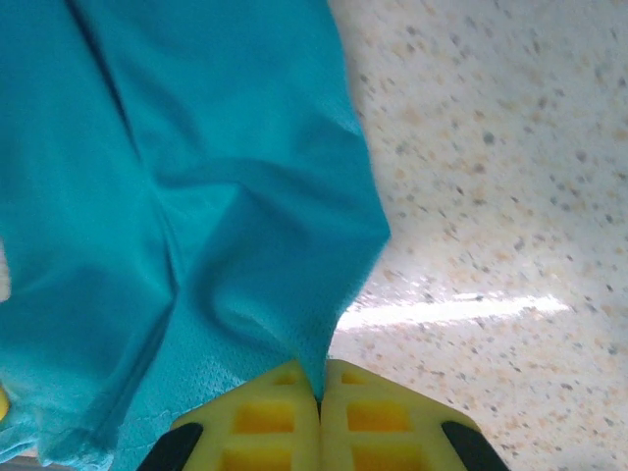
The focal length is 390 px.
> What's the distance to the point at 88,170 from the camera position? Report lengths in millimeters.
180 mm.
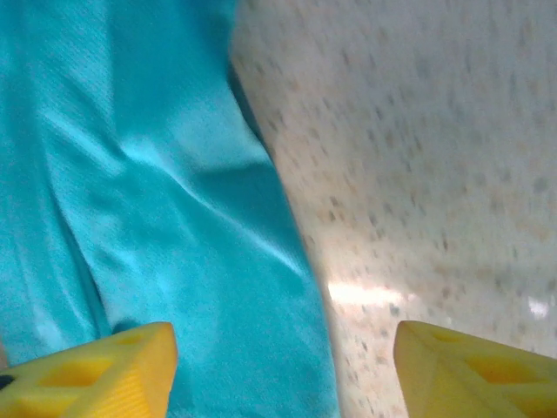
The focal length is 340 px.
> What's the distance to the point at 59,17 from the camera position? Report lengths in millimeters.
134 mm.
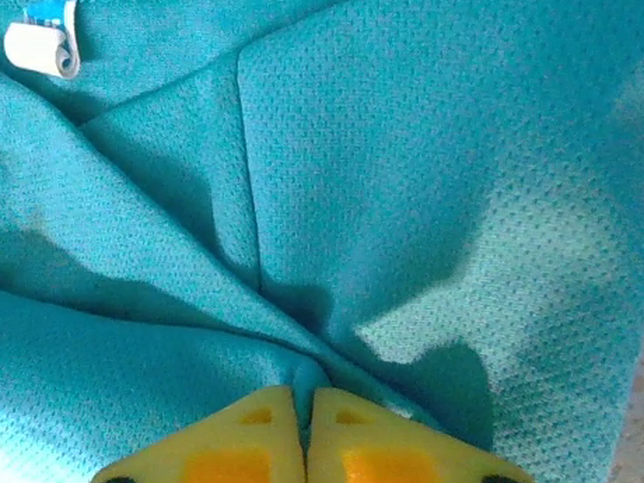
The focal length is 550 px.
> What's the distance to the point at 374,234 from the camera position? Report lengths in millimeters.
96 mm.
